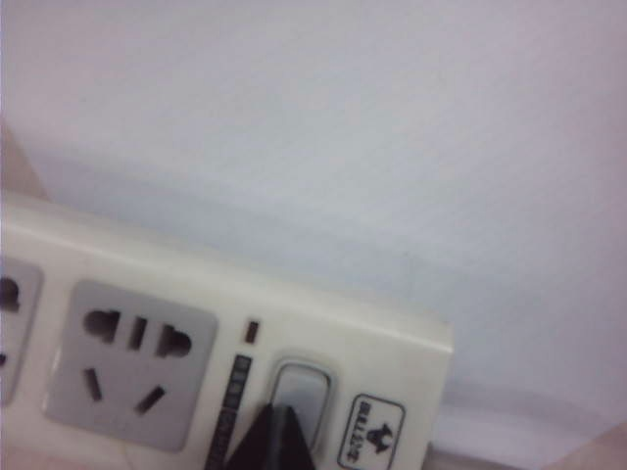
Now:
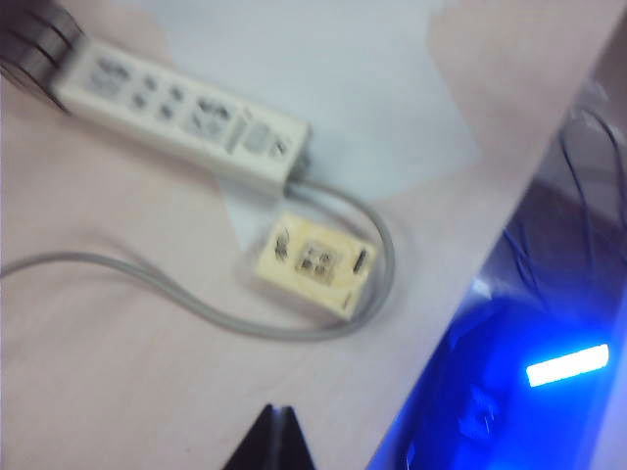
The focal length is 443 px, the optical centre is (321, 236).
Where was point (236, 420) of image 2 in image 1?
out of view
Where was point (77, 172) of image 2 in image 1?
out of view
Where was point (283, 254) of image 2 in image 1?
out of view
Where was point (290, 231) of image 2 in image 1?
out of view
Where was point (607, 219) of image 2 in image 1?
out of view
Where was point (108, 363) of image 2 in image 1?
out of view
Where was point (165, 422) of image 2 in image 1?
out of view
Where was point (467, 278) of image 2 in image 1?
out of view
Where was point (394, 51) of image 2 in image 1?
out of view
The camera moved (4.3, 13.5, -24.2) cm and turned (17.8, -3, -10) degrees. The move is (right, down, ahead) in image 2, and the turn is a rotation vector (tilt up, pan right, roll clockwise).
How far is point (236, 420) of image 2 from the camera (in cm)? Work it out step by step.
Same point in image 1: out of view, so can't triangulate
Depth ≈ 31.1 cm
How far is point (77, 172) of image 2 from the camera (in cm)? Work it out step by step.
Same point in image 1: out of view, so can't triangulate
Depth ≈ 36.1 cm
